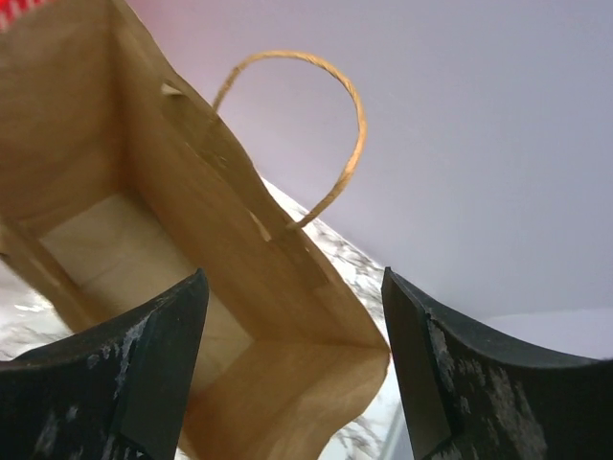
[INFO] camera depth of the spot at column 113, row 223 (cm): 45.8
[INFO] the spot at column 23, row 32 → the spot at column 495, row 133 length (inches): 13.4
